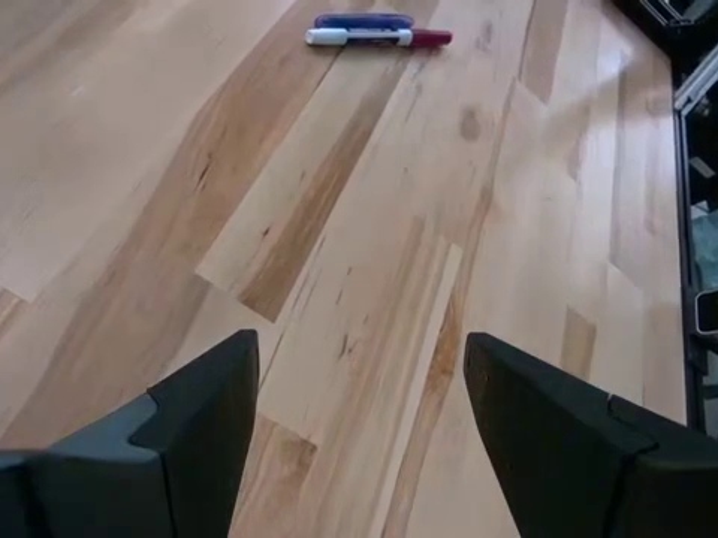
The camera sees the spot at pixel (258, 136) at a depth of 0.265 metres.
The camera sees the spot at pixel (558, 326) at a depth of 0.342 metres.
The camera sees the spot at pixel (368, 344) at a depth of 0.254 metres.
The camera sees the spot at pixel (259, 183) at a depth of 0.254 metres.
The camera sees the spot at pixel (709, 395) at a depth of 0.397 metres.
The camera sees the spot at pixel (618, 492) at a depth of 0.063 metres.
